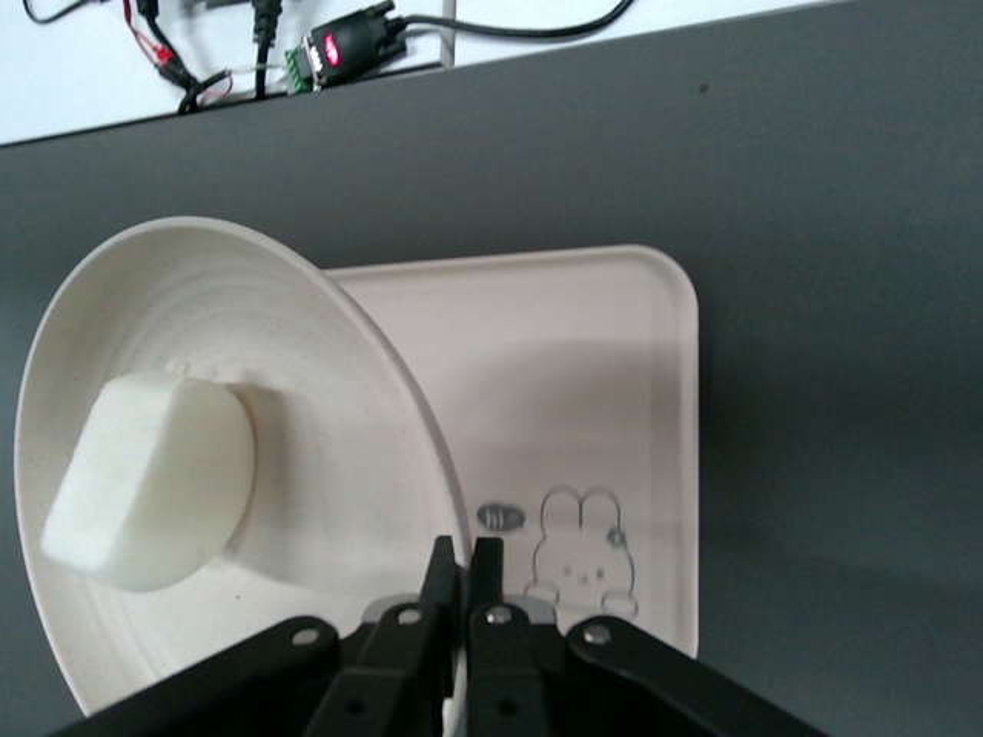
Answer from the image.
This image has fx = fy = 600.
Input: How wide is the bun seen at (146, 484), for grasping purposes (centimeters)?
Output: 5.4
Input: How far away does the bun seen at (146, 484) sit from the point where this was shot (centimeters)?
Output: 17.2
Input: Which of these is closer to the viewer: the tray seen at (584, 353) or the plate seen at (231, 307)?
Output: plate
